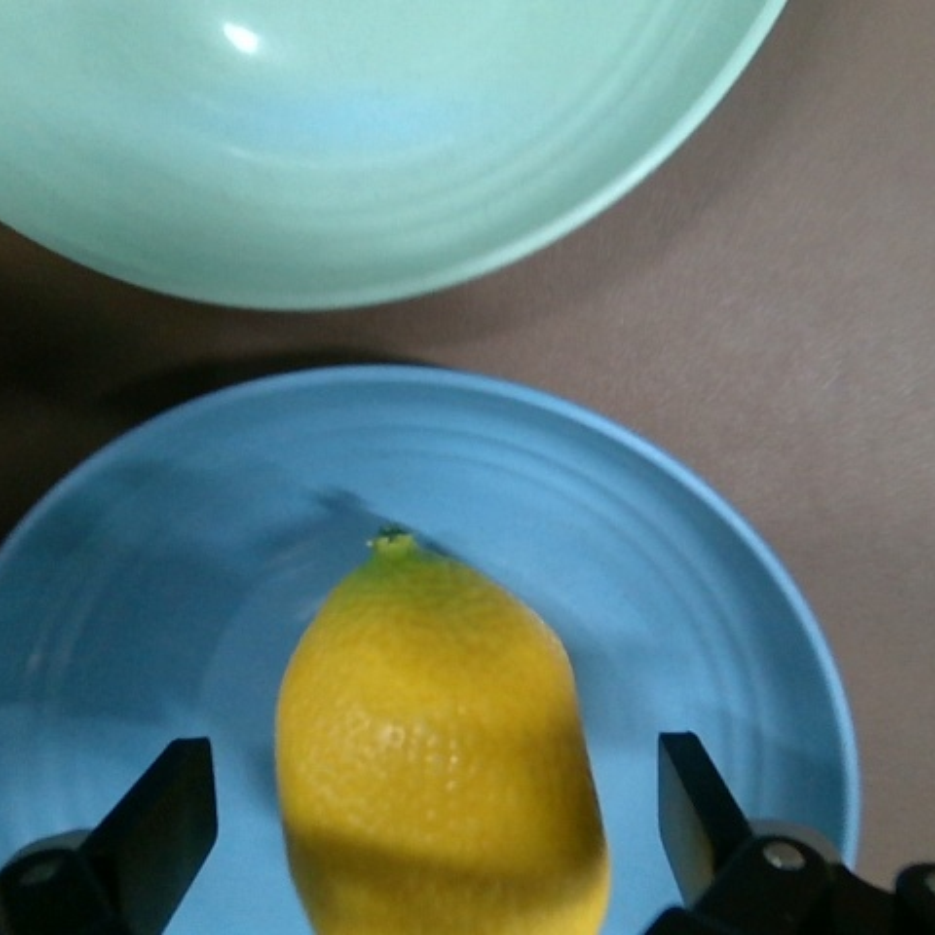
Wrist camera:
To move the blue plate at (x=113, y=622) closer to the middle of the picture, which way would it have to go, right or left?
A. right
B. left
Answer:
A
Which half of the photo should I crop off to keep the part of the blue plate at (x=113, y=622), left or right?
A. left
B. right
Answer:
B
